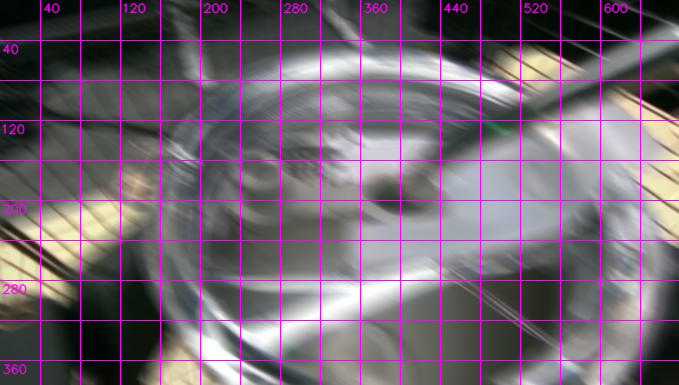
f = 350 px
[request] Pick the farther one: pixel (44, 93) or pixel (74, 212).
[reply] pixel (44, 93)
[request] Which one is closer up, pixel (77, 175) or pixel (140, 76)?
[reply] pixel (77, 175)
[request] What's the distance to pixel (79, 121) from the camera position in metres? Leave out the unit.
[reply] 1.3
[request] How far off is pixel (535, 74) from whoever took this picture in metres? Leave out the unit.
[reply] 0.4
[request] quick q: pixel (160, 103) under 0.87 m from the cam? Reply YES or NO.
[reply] NO.
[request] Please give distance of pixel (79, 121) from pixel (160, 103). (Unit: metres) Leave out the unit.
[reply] 0.3
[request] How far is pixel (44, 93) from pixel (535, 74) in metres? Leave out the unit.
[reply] 1.9
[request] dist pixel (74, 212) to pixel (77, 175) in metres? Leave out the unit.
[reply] 1.1
